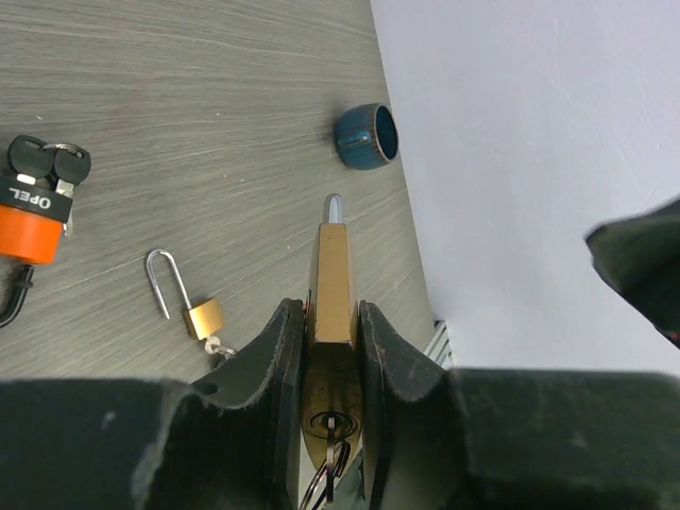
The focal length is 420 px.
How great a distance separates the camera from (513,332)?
2.629ft

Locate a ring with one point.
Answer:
(342, 459)

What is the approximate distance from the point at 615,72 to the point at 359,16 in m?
0.395

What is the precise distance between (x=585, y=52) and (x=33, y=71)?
0.685 m

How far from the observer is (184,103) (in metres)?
0.354

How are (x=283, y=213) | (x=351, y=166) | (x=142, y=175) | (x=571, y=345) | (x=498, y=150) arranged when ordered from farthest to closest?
(x=571, y=345), (x=498, y=150), (x=351, y=166), (x=283, y=213), (x=142, y=175)

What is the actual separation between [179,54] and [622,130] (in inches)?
24.43

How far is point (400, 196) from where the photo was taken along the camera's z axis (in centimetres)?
73.8

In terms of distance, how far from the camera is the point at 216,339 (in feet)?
1.160

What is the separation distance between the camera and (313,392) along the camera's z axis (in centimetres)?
11.2

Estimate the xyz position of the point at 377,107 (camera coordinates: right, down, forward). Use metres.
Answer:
(0.048, -0.194, 0.541)

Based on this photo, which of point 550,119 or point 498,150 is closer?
point 550,119

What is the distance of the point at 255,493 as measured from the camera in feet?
0.229

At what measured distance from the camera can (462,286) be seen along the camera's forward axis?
2.685ft

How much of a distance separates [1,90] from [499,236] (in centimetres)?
70.7

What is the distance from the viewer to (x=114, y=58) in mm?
303

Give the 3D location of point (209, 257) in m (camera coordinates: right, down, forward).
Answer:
(-0.115, 0.000, 0.364)

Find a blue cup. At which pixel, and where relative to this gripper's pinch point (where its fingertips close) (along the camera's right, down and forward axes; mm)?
(367,135), offset (36, -172, 377)

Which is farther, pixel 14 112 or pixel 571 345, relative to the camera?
pixel 571 345
